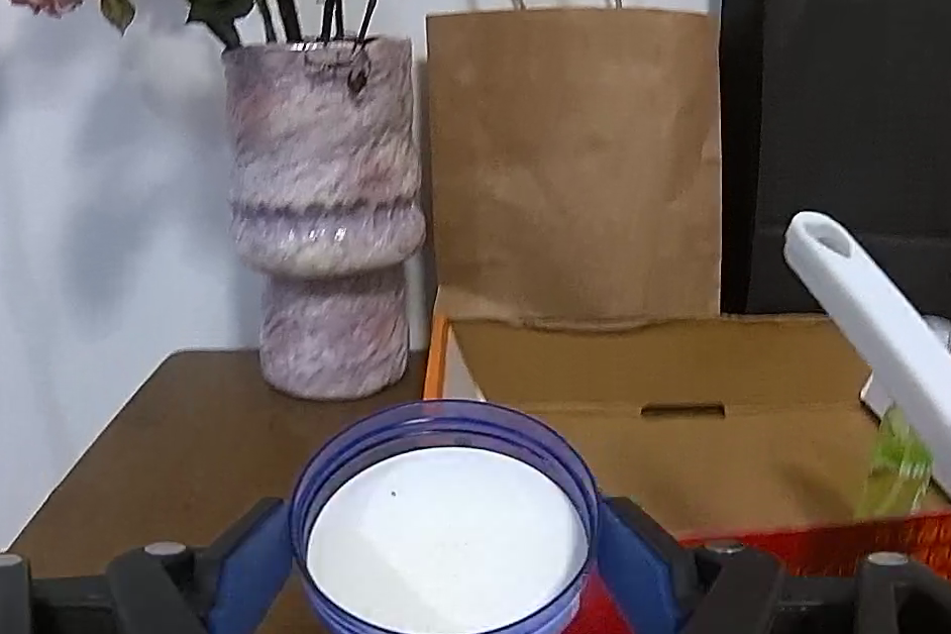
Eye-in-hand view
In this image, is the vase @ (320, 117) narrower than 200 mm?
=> Yes
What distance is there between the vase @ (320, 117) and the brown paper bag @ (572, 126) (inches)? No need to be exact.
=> The segment joining the vase @ (320, 117) and the brown paper bag @ (572, 126) has a length of 7 in.
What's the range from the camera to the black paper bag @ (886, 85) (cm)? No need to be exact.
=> From the lens, the black paper bag @ (886, 85) is about 43 cm away.
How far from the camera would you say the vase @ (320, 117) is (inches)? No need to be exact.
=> In camera coordinates, the vase @ (320, 117) has a depth of 17 in.
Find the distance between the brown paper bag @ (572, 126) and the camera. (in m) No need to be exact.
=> The z-distance from the camera to the brown paper bag @ (572, 126) is 0.50 m.
